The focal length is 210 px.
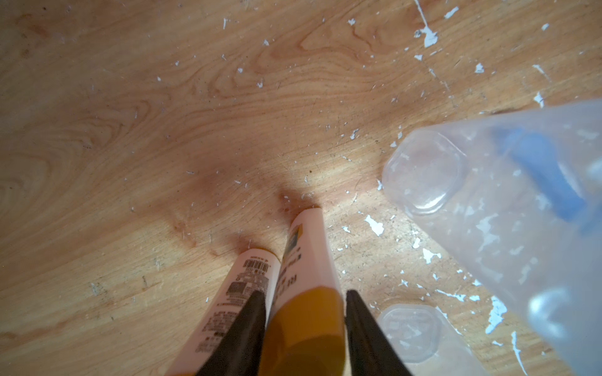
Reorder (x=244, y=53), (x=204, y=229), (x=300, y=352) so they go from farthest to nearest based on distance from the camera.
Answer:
(x=204, y=229)
(x=244, y=53)
(x=300, y=352)

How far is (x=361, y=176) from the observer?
17.3 centimetres

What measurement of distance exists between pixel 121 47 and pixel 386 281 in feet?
0.92

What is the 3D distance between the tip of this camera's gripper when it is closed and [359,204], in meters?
0.10

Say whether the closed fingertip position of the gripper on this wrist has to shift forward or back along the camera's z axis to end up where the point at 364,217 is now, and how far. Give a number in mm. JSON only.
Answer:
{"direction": "forward", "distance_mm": 84}

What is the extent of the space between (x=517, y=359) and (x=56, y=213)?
44.1 centimetres

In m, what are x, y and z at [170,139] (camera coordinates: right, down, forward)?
(-0.109, -0.032, 0.171)

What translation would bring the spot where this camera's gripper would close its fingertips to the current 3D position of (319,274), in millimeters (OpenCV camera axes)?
(7, -11, 1)

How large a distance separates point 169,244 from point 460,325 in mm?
275

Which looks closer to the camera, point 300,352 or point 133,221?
point 300,352

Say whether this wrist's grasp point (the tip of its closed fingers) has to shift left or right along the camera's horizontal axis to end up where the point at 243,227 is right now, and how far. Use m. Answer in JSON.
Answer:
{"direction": "left", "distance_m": 0.053}

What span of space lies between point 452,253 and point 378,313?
0.272 feet

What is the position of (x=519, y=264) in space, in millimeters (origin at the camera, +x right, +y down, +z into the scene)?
(188, 68, 184)

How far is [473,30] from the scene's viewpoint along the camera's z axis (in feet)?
0.50

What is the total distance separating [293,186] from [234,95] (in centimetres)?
8.1

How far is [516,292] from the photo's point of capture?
0.618ft

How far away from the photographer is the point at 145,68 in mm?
162

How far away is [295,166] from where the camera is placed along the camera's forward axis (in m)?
0.17

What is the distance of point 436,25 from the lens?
15.3cm

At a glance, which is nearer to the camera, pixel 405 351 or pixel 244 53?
pixel 244 53

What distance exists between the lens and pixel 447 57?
0.16 m

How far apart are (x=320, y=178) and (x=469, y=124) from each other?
0.402 feet

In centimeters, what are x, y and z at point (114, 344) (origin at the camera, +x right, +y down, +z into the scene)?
(-18.7, 15.0, 20.7)

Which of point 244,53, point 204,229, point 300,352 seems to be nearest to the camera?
point 300,352

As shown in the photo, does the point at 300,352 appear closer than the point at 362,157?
Yes

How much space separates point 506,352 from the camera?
200mm

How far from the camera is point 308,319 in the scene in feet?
0.24
